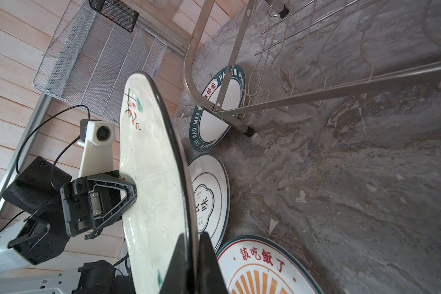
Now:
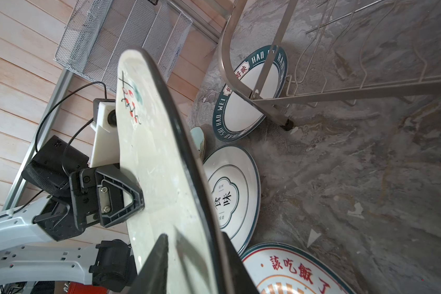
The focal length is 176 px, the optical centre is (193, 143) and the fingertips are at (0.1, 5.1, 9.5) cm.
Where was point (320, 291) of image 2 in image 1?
[278, 270]
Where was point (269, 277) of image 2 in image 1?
[241, 268]
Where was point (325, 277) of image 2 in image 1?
[281, 256]
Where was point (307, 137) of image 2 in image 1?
[264, 141]
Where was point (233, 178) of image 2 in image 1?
[209, 184]
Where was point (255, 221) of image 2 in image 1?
[226, 219]
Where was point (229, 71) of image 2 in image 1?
[193, 90]
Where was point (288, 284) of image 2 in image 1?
[255, 271]
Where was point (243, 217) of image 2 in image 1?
[218, 218]
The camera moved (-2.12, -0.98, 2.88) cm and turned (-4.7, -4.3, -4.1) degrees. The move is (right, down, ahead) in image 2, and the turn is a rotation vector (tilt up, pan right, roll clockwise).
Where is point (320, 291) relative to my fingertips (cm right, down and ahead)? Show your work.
Same point in image 1: (278, 270)
Lens distortion: small
Without the rotation = (278, 270) rotated by (4.7, 4.3, 4.1) degrees = (281, 259)
Disparity in x = 281 - 320 = -39 px
Pixels from centre = 281 - 193 = 88 px
Depth = (focal length * move right - pixels from centre * move ahead) / disparity = (176 * (-2.12) - 88 * 2.88) / (-39) = (-373.12 - 253.44) / (-39) = -626.56 / (-39) = 16.1 cm
Right of the camera: about 11.7 cm
Down from the camera: about 12.7 cm
From the fingertips = (right, down, depth) - fingertips = (11.7, 12.7, 16.1) - (0.1, 5.1, 9.5) = (11.6, 7.6, 6.6) cm
Is that point where the fingertips would close? no
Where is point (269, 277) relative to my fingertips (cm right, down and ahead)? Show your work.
Same point in image 1: (241, 268)
Lens distortion: small
Without the rotation = (241, 268) rotated by (4.7, 4.3, 4.1) degrees = (244, 253)
Disparity in x = 244 - 269 = -25 px
Pixels from centre = 244 - 193 = 51 px
Depth = (focal length * move right - pixels from centre * move ahead) / disparity = (176 * (-2.12) - 51 * 2.88) / (-25) = (-373.12 - 146.88) / (-25) = -520 / (-25) = 20.8 cm
Right of the camera: about 9.1 cm
Down from the camera: about 14.8 cm
From the fingertips = (right, down, depth) - fingertips = (9.1, 14.8, 20.8) - (0.1, 5.1, 9.5) = (9.0, 9.7, 11.3) cm
Is that point where the fingertips would close? no
